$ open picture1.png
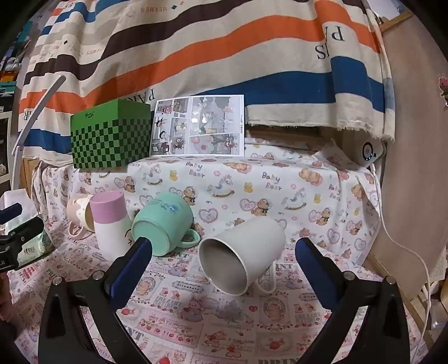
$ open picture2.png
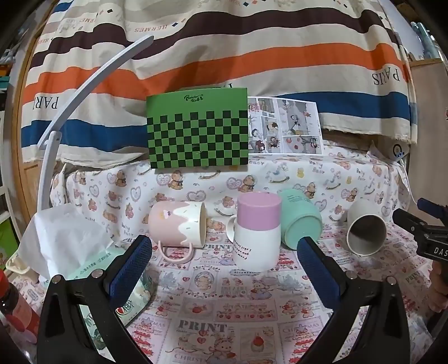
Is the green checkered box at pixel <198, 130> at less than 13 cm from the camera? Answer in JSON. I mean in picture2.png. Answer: {"result": false}
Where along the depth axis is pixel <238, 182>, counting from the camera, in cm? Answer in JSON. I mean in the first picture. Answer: {"result_cm": 29.1}
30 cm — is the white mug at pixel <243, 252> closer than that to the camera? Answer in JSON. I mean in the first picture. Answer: {"result": true}
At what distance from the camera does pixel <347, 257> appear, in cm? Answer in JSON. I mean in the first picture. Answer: {"result_cm": 31.3}
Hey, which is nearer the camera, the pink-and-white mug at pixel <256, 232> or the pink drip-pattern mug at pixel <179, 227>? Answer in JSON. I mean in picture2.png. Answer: {"result": "pink-and-white mug"}
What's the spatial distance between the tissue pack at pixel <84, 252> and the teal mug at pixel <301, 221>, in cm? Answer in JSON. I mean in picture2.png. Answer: {"result_cm": 31.2}
